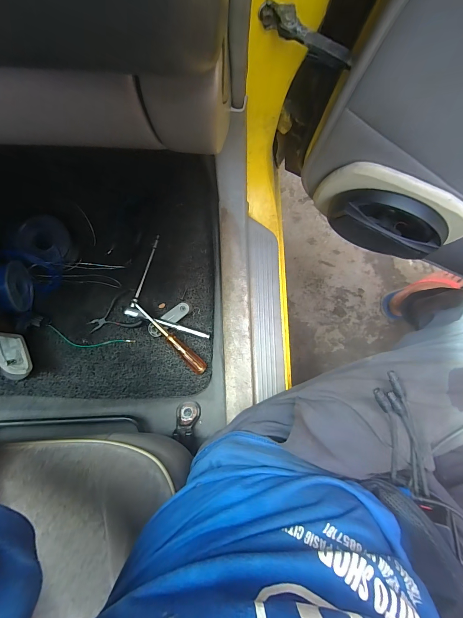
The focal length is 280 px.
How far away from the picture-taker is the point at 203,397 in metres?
0.56

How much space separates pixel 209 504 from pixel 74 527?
20.2cm

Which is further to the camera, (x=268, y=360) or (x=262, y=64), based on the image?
(x=268, y=360)

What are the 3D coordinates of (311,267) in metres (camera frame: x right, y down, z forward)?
(0.238, -0.124, 0.833)

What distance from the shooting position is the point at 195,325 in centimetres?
61.9

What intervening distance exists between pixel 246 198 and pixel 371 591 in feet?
1.74

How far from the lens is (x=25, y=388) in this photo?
1.924 ft

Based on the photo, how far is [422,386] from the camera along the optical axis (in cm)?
34.9

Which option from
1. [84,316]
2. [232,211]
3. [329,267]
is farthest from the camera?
[329,267]

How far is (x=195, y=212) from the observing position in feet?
1.99

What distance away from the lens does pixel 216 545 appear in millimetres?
233

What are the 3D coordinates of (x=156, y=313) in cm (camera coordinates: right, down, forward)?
(-16.5, 1.0, 61.4)

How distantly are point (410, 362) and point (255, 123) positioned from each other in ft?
1.34

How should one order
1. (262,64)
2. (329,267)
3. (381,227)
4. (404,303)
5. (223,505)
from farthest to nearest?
(329,267) > (404,303) > (381,227) > (262,64) > (223,505)

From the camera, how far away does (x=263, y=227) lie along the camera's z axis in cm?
52.0

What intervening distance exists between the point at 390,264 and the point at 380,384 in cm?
61.4

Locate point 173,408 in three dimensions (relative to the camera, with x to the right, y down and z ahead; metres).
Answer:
(-0.113, 0.193, 0.541)

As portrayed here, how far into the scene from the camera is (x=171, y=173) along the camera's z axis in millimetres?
586

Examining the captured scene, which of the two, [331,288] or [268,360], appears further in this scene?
[331,288]

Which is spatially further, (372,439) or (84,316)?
(84,316)

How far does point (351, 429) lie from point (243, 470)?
135 millimetres

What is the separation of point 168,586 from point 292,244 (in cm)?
77.1

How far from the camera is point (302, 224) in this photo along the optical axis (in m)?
0.84
